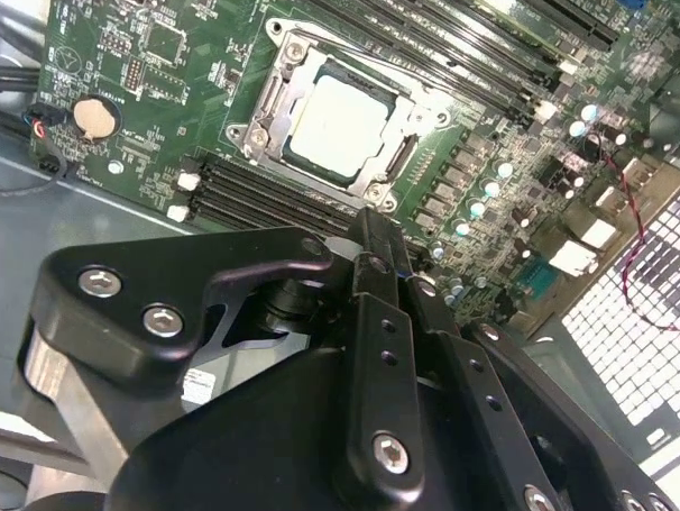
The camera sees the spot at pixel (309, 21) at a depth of 8.3 inches.
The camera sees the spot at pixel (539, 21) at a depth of 8.4 inches.
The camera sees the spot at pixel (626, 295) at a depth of 8.8 inches.
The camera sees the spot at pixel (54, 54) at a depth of 8.6 inches.
